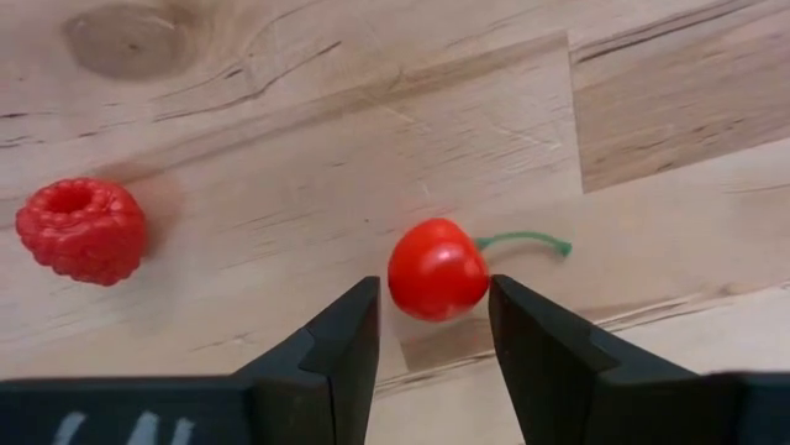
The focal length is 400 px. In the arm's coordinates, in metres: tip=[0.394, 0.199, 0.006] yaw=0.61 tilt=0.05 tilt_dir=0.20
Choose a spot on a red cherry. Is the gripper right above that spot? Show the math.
Red cherry: pixel (437, 268)
Going straight down, the gripper lands at: (442, 292)
Offset right in the picture ≈ -0.002 m
Offset up in the picture ≈ 0.009 m
Picture right, in the arm's axes = (cos(yaw), sin(yaw)) = (cos(0.61), sin(0.61)) = (0.820, 0.573)
Picture up, in the arm's axes = (-sin(yaw), cos(yaw)) = (-0.573, 0.820)
Move = offset right × picture right + offset up × picture up = -0.002 × (0.820, 0.573) + 0.009 × (-0.573, 0.820) = (-0.007, 0.006) m
New position = tip + move = (0.394, 0.199) + (-0.007, 0.006) = (0.387, 0.205) m
Distance to move = √((-0.007)² + 0.006²) = 0.009 m
Lined up (within 0.02 m)? 0.009 < 0.02, so yes
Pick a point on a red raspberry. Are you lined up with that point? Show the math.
Red raspberry: pixel (82, 231)
Going straight down, the gripper lands at: (442, 292)
Offset right in the picture ≈ -0.082 m
Offset up in the picture ≈ 0.024 m
Picture right, in the arm's axes = (cos(yaw), sin(yaw)) = (cos(0.61), sin(0.61)) = (0.820, 0.573)
Picture up, in the arm's axes = (-sin(yaw), cos(yaw)) = (-0.573, 0.820)
Move = offset right × picture right + offset up × picture up = -0.082 × (0.820, 0.573) + 0.024 × (-0.573, 0.820) = (-0.081, -0.027) m
New position = tip + move = (0.394, 0.199) + (-0.081, -0.027) = (0.313, 0.172) m
Distance to move = √((-0.081)² + (-0.027)²) = 0.085 m
Lined up (within 0.02 m)? 0.085 ≥ 0.02, so no
